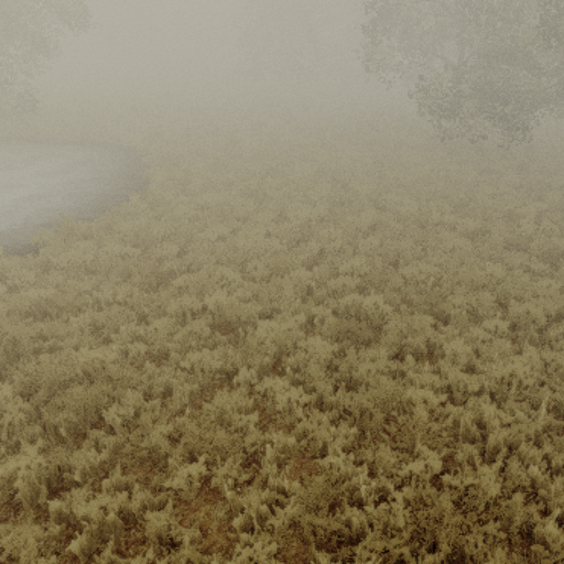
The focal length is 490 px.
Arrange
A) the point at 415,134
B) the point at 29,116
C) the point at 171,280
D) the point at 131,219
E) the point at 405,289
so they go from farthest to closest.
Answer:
1. the point at 29,116
2. the point at 415,134
3. the point at 131,219
4. the point at 171,280
5. the point at 405,289

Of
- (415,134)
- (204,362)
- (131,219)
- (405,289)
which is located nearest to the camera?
(204,362)

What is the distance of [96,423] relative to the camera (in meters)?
7.15

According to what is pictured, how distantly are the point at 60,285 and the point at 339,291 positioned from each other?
5598mm

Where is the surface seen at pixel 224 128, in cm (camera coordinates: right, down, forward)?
(-304, -854, 2724)

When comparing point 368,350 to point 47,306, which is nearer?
point 368,350

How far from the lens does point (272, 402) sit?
735 cm

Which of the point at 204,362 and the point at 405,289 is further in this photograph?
the point at 405,289

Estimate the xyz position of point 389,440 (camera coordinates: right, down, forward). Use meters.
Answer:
(1.50, 2.15, 6.60)

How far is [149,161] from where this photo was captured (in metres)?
21.6

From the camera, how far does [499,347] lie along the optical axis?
768cm

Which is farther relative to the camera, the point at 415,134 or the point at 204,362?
the point at 415,134

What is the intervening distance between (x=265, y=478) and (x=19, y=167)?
737 inches

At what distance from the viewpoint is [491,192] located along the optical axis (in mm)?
16547

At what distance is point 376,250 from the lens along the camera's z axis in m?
12.0

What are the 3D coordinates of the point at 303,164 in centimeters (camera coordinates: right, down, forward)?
(92, -468, 1918)

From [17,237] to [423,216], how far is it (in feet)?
35.7

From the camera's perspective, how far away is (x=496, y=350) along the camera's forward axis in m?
7.74

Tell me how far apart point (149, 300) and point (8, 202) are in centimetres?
944

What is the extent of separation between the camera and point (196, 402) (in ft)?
24.5

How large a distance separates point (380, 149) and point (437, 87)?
153 inches

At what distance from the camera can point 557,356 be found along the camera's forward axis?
24.2 ft
